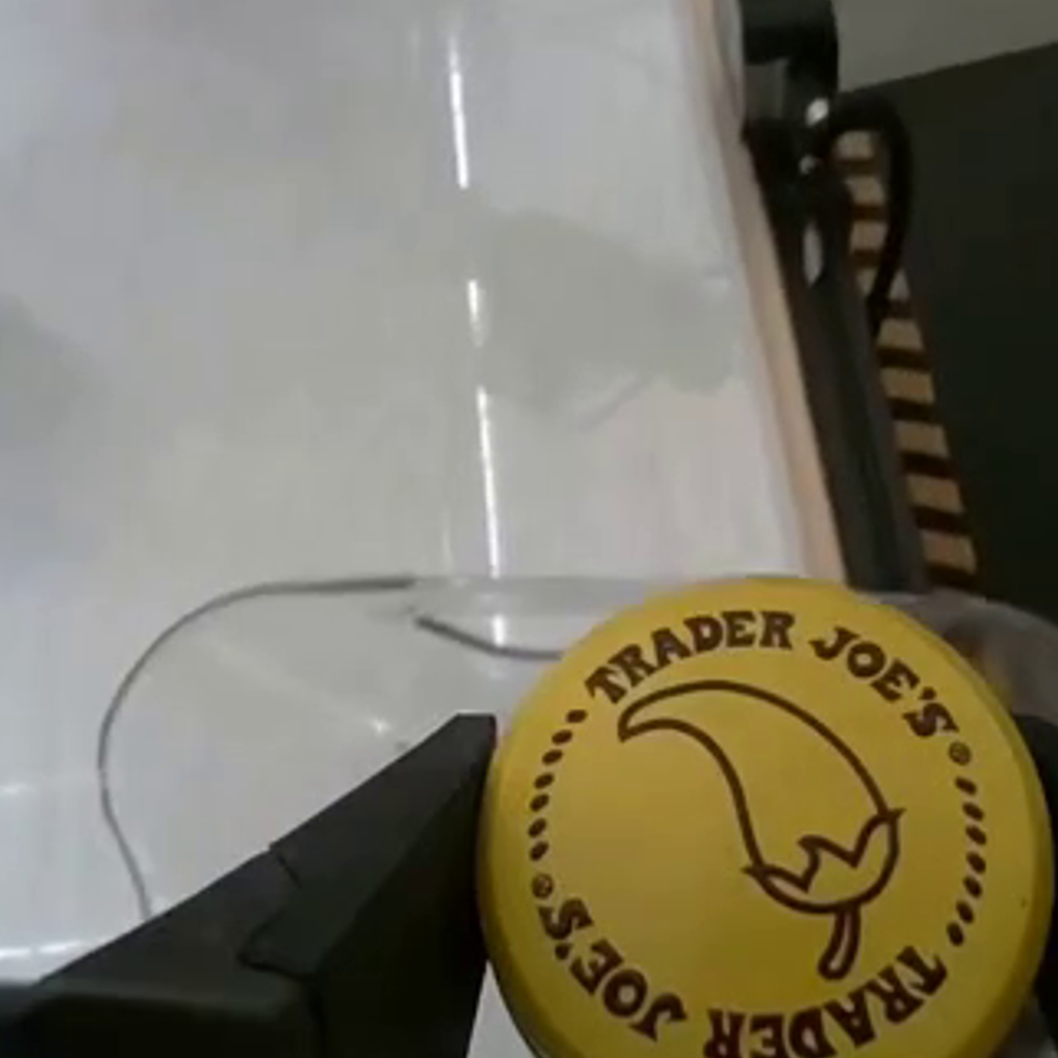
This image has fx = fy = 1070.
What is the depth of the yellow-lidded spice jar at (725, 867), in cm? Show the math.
True size ≈ 4.5 cm
Edge pixels: (478, 867), (1053, 867)
Size in the image = 1053 - 478 = 575 px
Distance = focal length * true size / size in the image = 1070 * 4.5 / 575 = 8.4 cm
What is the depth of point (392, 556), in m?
0.297
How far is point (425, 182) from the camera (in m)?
0.329
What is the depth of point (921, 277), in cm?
116.4
